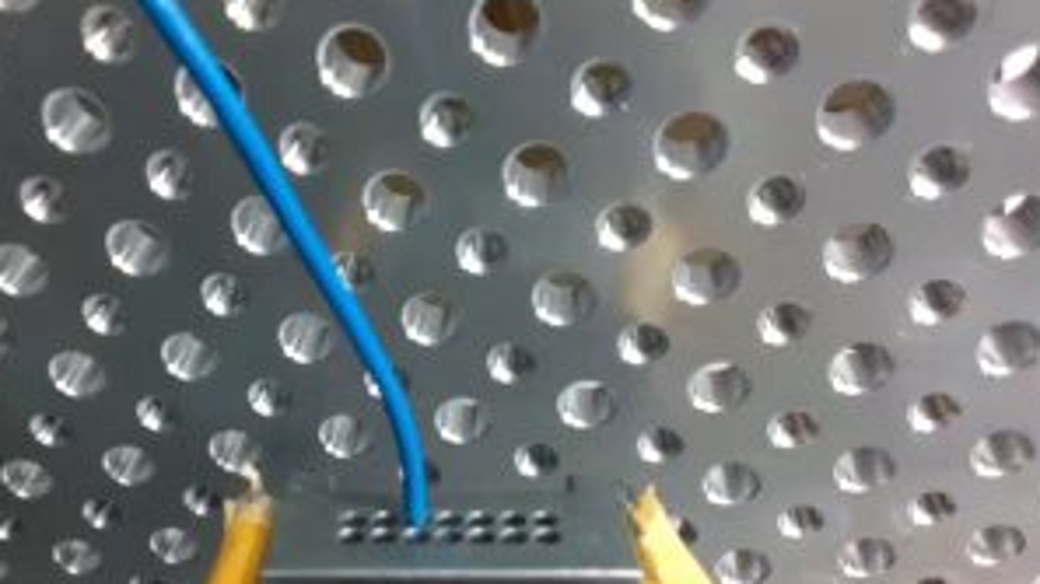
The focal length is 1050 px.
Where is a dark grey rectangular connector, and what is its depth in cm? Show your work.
Position in the image: (505, 582)
Edges: (264, 574), (638, 570)
Span in pixels = sqrt((638 - 264)^2 + (574 - 570)^2) = 374 px
Real span: about 4.0 cm
Depth = focal length * real span / span in pixels = 1050 * 4.0 / 374 = 11.2 cm
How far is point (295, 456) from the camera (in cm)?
17.9
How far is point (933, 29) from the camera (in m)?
0.13
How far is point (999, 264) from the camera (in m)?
0.14
